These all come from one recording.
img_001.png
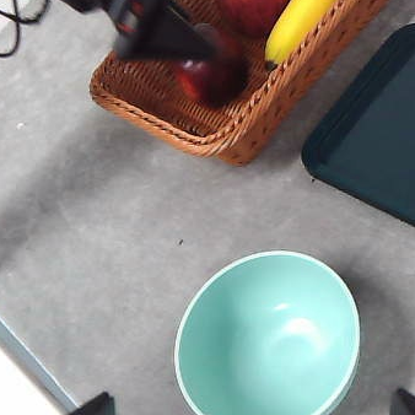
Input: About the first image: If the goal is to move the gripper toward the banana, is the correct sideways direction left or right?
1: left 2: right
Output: 2: right
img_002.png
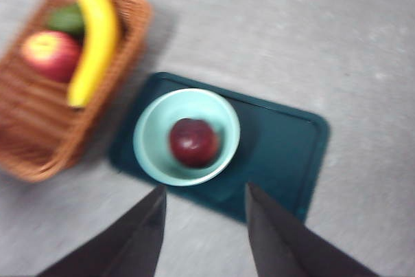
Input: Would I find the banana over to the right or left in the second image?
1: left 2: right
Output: 1: left
